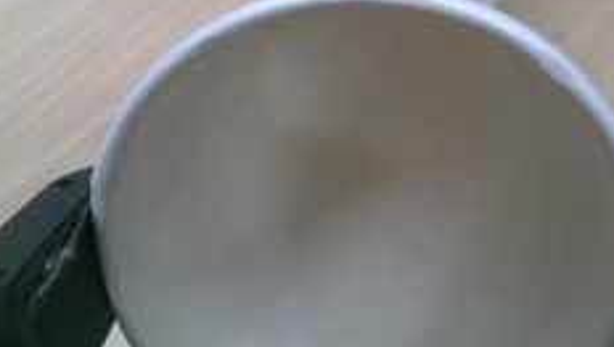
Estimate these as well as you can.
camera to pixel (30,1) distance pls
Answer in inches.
8.8 in.
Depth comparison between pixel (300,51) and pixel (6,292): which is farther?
Pixel (300,51).
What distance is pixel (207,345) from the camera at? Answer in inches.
3.6 in.
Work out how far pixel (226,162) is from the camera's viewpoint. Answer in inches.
4.3 in.
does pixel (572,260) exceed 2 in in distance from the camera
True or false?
True.
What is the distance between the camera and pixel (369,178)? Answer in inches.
5.0 in.
